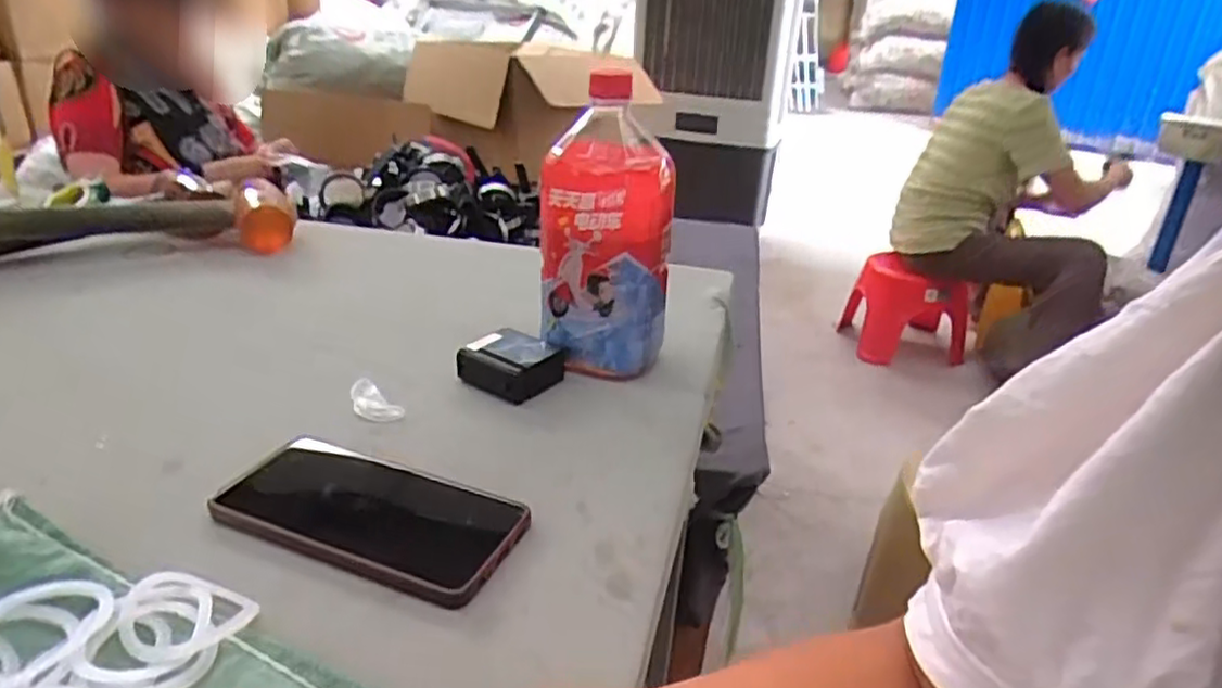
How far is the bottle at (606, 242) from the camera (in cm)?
58.1
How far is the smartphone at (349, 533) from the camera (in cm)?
43.1
